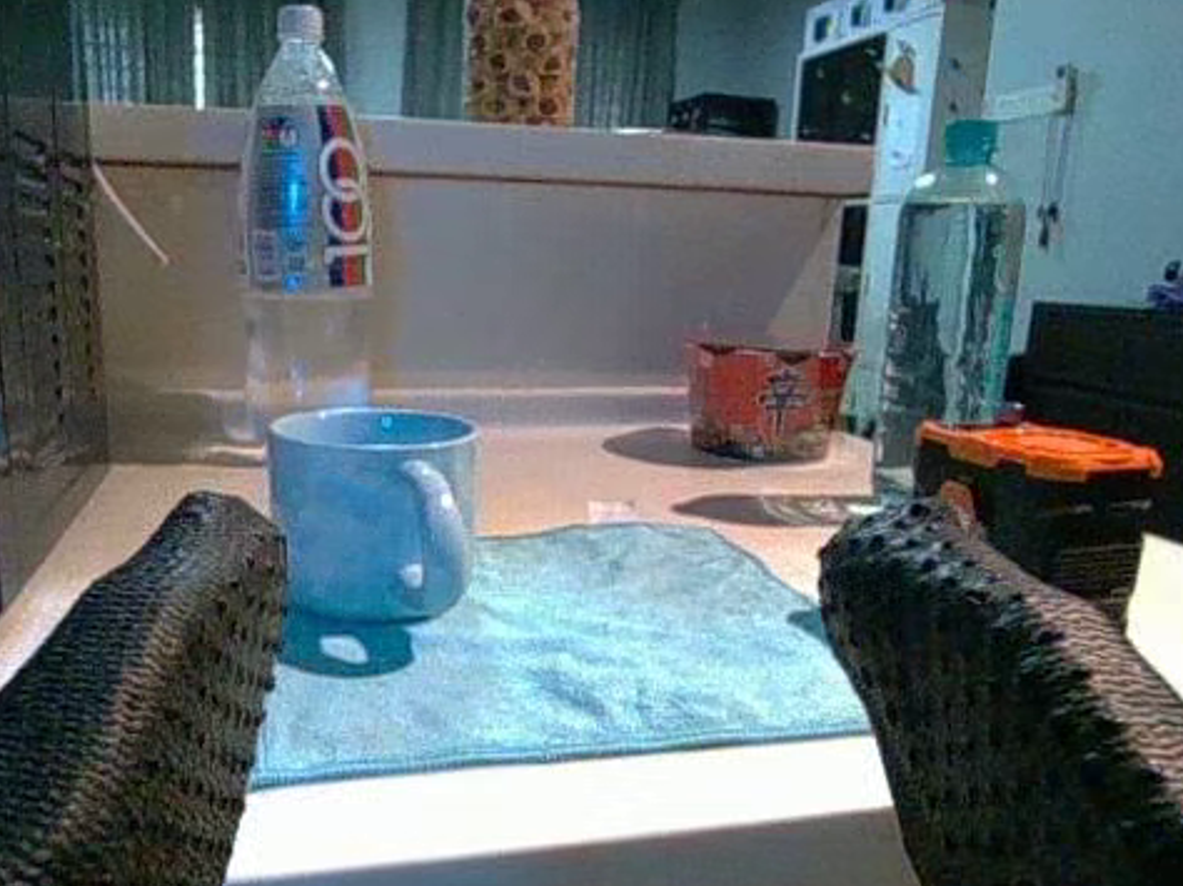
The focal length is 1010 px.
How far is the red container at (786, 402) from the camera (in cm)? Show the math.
Real span ≈ 9.5 cm
Edges: (691, 399), (843, 404)
Span in the image = sqrt((843 - 691)^2 + (404 - 399)^2) = 152 px
Depth = focal length * real span / span in the image = 1010 * 9.5 / 152 = 63.1 cm
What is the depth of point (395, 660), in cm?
31.5
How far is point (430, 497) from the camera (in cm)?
34.7
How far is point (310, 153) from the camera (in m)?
0.55
